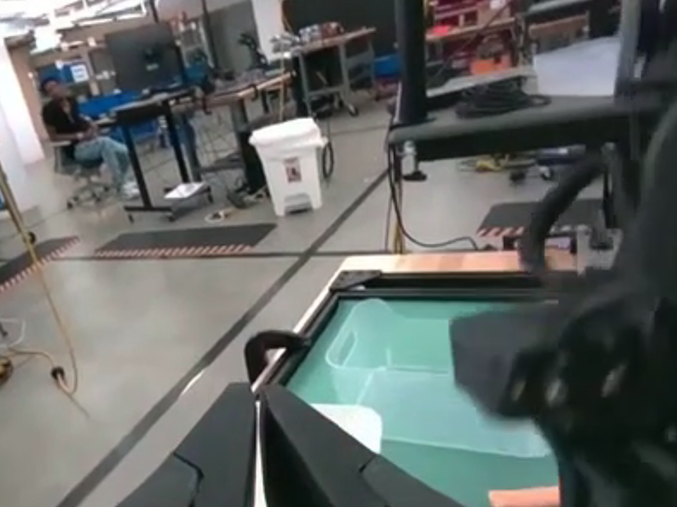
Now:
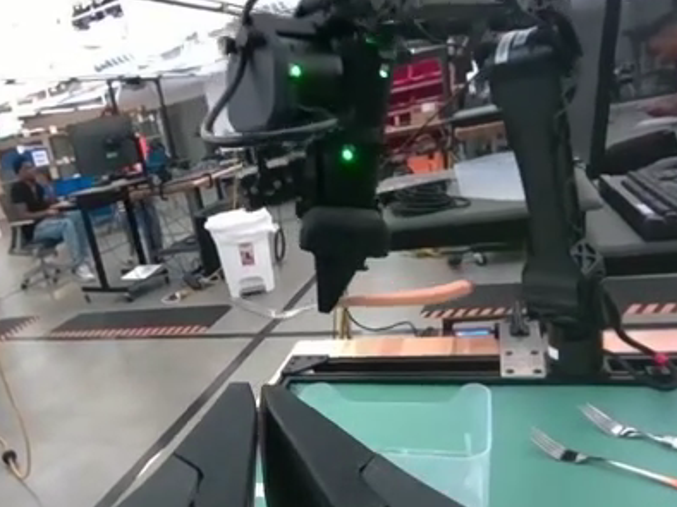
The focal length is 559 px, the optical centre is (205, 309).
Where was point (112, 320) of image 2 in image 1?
[155, 240]
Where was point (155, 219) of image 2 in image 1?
[198, 135]
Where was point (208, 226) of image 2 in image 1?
[253, 140]
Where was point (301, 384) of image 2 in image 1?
[351, 300]
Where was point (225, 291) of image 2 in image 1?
[270, 209]
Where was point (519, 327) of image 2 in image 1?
[601, 239]
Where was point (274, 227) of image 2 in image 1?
[322, 142]
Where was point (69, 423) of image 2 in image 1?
[114, 341]
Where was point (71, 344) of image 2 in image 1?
[115, 264]
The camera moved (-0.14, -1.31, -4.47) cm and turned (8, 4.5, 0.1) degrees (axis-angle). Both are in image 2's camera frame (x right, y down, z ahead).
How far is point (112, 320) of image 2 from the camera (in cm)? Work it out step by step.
Same point in image 1: (155, 240)
Lens distortion: small
Without the rotation = (155, 240) rotated by (-8, -4.5, -0.1) degrees = (111, 318)
Parallax in y = 318 - 320 = -2 px, too small to triangulate
Estimated depth ≈ 422.6 cm
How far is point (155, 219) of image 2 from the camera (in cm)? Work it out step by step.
Same point in image 1: (198, 135)
Lens distortion: small
Without the rotation = (198, 135) rotated by (-8, -4.5, -0.1) degrees = (155, 217)
Parallax in y = 217 - 219 = -2 px, too small to triangulate
Estimated depth ≈ 492.7 cm
